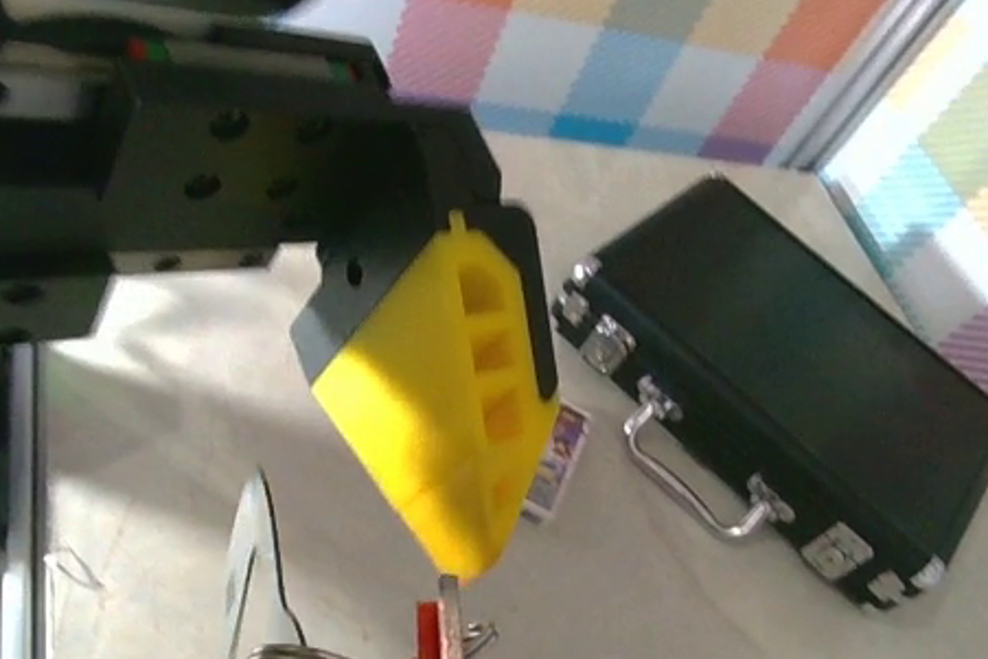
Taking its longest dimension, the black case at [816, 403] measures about 0.290 m.
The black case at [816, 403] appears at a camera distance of 0.555 m.
